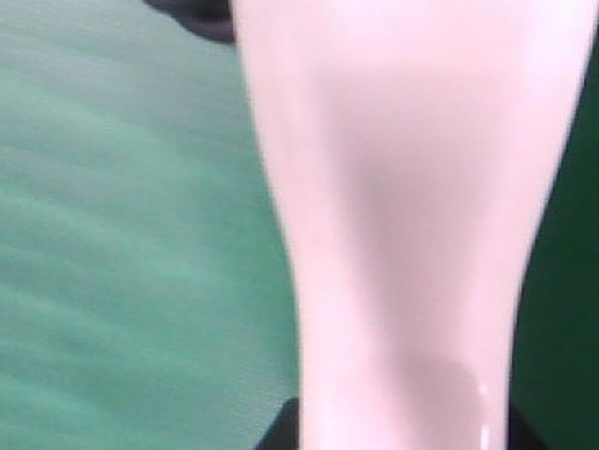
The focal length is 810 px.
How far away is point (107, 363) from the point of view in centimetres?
18.4

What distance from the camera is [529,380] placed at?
7.14 inches

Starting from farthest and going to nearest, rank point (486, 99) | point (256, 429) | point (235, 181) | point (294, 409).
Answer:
point (256, 429) → point (235, 181) → point (294, 409) → point (486, 99)

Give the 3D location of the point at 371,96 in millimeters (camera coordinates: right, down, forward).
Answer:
(8, -14, 88)

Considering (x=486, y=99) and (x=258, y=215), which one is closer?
(x=486, y=99)

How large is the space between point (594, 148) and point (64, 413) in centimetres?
12.9

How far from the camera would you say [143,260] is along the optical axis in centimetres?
17.5

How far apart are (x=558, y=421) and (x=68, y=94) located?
12.9 cm

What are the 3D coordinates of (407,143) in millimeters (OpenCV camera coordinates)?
(12, -9, 89)

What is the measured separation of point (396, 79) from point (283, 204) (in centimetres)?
2.2

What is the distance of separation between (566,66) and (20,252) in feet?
0.40

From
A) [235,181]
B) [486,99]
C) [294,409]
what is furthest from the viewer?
[235,181]

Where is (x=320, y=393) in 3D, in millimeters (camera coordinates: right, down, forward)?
(3, 20, 97)

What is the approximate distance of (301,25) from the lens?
9.0cm

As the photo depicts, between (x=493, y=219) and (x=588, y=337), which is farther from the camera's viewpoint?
(x=588, y=337)

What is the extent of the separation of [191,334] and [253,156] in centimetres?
4.3

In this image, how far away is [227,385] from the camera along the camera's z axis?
18.5cm

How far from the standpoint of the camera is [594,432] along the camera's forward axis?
0.19 metres

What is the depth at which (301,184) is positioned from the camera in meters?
0.10

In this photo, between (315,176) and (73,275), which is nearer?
(315,176)

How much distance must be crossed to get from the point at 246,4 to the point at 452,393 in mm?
51

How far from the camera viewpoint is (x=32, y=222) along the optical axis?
173mm

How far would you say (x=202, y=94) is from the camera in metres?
0.16
